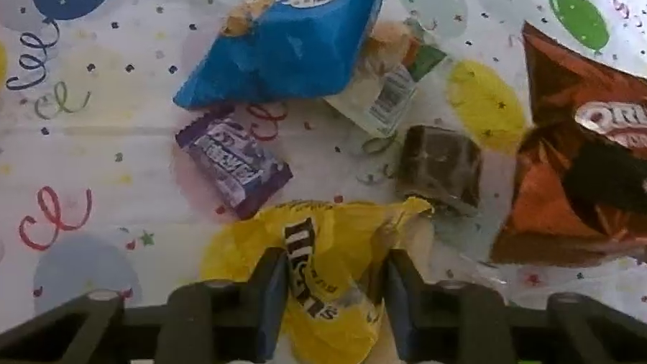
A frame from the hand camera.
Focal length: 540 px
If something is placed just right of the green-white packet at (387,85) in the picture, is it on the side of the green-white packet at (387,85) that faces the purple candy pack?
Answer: no
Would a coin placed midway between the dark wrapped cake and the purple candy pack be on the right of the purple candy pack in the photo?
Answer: yes
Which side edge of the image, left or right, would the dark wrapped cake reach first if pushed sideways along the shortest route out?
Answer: right
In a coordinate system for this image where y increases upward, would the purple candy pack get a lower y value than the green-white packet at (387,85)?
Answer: yes
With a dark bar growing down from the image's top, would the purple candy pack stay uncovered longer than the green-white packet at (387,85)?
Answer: yes
